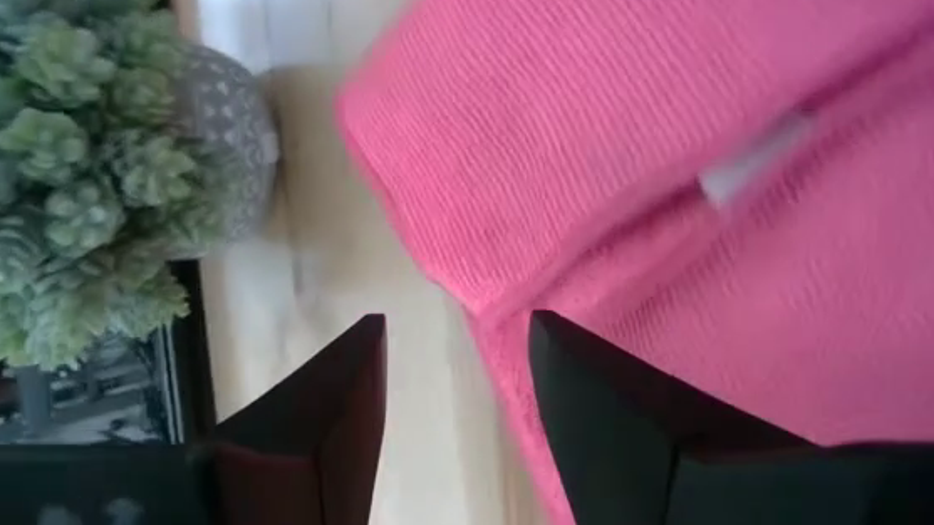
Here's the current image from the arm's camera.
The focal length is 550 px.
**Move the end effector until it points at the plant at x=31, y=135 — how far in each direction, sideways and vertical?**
Left by 108mm and up by 34mm

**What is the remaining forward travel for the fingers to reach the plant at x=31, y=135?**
~46mm

